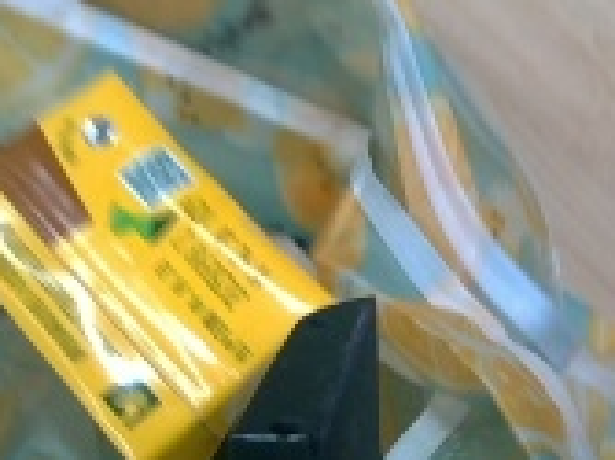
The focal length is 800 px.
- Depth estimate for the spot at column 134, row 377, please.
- 12.8 centimeters
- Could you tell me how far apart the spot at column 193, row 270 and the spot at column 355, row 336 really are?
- 4.8 centimeters
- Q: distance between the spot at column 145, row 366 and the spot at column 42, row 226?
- 3.1 centimeters
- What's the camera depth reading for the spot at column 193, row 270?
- 13.4 centimeters
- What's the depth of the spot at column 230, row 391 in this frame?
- 12.6 centimeters
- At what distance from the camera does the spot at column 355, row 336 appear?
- 9.2 centimeters
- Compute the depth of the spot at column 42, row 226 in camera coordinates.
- 14.3 centimeters
